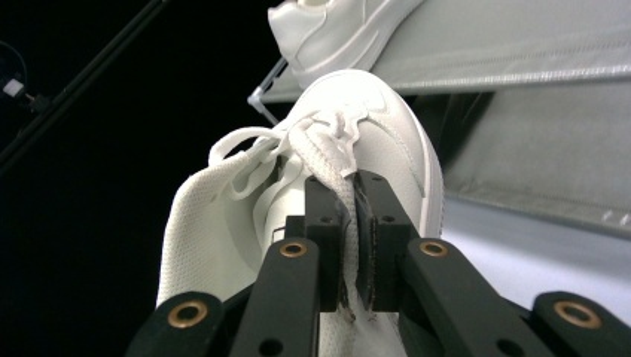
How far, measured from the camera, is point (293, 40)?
30.1 centimetres

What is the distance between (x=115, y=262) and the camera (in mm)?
1151

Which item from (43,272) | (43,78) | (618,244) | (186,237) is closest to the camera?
(186,237)

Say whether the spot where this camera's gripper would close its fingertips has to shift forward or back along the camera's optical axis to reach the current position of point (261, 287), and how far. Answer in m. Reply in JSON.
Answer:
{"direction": "back", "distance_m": 0.053}

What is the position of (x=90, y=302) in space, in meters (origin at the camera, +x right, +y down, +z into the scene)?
(-0.785, 0.436, 1.120)

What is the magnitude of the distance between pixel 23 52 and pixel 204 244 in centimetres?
116.1

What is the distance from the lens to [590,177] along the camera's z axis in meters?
0.317

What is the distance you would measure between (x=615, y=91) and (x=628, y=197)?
0.135 meters

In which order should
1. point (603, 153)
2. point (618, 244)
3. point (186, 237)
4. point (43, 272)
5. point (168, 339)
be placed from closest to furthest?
point (168, 339) → point (186, 237) → point (618, 244) → point (603, 153) → point (43, 272)

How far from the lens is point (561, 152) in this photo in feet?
1.143

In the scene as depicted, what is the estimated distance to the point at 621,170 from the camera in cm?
30.5

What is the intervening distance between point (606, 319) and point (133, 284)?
1.407 m

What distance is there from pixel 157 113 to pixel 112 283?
0.630 m

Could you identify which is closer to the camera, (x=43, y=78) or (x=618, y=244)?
(x=618, y=244)

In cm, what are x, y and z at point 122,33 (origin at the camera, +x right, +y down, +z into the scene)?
(-61.5, -46.3, 102.8)

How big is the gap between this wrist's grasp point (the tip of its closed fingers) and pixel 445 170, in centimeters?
35.7

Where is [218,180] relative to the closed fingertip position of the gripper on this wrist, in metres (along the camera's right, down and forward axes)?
(-0.046, -0.006, 0.014)

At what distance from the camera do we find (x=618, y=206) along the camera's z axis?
0.954ft

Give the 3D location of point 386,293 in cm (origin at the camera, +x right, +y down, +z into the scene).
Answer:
(1.8, 2.9, 8.0)

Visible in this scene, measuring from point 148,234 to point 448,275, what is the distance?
1329 millimetres

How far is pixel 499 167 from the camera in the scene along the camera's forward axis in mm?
384

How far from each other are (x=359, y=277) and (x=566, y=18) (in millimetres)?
244

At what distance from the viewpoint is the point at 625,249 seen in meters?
0.273

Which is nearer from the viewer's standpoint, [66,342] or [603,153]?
[603,153]

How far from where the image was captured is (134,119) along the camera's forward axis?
1.104 metres

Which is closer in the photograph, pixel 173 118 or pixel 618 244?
pixel 618 244

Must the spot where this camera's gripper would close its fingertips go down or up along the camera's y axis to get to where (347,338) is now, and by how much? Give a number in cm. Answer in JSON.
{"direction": "down", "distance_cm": 3.8}
